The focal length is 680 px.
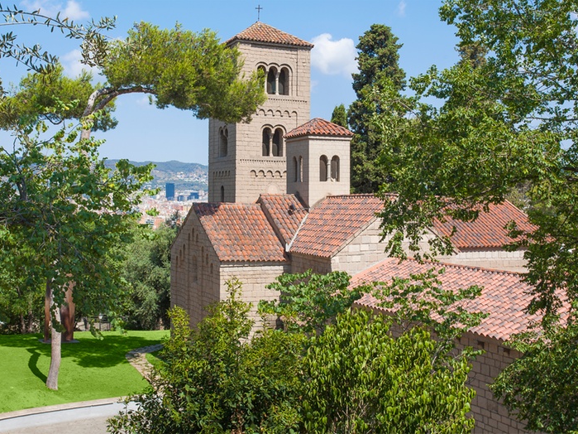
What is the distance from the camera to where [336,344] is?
348 inches

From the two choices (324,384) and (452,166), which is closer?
(324,384)

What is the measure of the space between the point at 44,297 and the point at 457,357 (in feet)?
76.4

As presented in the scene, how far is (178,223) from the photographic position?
165ft

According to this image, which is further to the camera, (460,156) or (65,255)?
(460,156)

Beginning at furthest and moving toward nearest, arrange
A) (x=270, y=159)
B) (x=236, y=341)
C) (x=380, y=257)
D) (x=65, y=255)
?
(x=270, y=159)
(x=380, y=257)
(x=236, y=341)
(x=65, y=255)

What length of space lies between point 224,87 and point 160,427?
16.7 m

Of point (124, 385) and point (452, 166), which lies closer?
point (452, 166)

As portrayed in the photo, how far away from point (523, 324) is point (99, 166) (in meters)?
8.83

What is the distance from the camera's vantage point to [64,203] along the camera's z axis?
8.26m

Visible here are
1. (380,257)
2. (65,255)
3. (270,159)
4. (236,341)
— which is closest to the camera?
(65,255)

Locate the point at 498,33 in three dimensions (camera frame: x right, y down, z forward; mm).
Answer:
(3396, -2973, 11080)

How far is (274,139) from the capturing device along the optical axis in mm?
36624

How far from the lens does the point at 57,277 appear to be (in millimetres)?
7151

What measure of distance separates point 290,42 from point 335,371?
2947 centimetres

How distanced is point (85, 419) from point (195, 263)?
7.60 meters

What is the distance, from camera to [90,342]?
2826cm

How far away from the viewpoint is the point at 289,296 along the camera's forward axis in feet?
43.7

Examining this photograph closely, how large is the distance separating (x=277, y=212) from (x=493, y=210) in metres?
7.99

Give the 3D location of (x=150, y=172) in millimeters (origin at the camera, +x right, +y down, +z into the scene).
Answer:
(-2002, -638, 9835)

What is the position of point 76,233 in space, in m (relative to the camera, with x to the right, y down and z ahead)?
(-2.37, 0.19, 7.61)

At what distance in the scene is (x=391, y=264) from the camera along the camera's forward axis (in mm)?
20096

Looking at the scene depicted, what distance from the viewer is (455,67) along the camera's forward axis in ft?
37.2
